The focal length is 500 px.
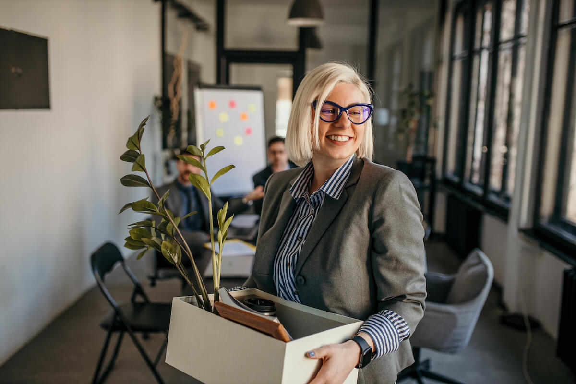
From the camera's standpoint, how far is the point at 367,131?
1.43 meters

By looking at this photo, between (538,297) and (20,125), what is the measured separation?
13.8 feet

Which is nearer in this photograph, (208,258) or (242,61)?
(208,258)

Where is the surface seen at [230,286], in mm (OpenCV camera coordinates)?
(-294, 486, 2561)

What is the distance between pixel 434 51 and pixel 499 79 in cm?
255

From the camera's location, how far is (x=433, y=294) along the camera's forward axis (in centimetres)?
298

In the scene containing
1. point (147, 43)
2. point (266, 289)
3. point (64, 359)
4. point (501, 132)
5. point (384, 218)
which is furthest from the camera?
point (147, 43)

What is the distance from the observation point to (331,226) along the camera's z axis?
1308 millimetres

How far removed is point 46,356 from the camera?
3.51 meters

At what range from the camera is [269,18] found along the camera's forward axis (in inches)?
296

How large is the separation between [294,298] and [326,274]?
16 centimetres

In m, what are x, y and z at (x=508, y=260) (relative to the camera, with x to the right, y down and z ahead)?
(1.99, 0.62, 4.50)

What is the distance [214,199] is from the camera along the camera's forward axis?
459 cm

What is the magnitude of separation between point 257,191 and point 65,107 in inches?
76.9

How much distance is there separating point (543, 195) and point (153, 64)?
521 cm

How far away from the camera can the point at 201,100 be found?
562 cm

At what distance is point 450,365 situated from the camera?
349 cm

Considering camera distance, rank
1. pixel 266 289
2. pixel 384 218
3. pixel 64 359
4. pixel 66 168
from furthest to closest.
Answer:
pixel 66 168, pixel 64 359, pixel 266 289, pixel 384 218

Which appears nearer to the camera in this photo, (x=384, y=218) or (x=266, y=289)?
(x=384, y=218)

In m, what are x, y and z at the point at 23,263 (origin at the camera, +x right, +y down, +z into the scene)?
(-1.96, 0.53, 3.70)

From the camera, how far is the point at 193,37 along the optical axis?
764 centimetres

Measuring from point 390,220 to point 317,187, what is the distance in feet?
0.97
